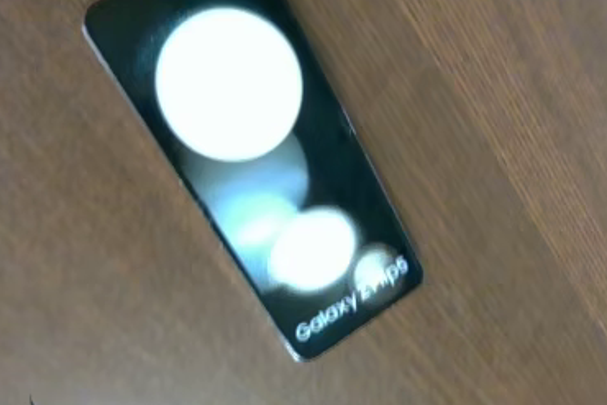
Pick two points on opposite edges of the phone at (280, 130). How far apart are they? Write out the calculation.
True size ~ 7.4 cm
Endpoints: (189, 190), (335, 95)
Size in pixels = sqrt((335 - 189)**2 + (190 - 95)**2) = 174 px
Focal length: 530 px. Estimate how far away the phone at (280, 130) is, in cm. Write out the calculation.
Distance = focal length * true size / size in pixels = 530 * 7.4 / 174 = 22.5 cm
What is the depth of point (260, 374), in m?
0.250
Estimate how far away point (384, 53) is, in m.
0.236
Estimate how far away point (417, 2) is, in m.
0.236
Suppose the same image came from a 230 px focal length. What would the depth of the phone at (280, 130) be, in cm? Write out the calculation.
Distance = focal length * true size / size in pixels = 230 * 7.4 / 174 = 9.8 cm
